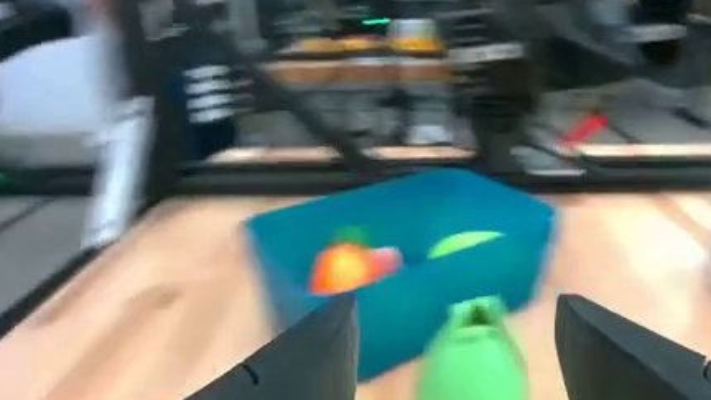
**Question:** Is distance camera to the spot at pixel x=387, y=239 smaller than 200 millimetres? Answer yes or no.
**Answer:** no

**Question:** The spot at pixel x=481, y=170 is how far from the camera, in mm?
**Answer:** 564 millimetres

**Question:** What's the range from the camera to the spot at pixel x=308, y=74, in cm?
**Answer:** 155.3 centimetres

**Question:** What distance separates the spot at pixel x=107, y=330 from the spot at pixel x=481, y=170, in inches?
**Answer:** 14.7 inches

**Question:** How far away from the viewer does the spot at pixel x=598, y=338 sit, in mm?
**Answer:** 83 millimetres

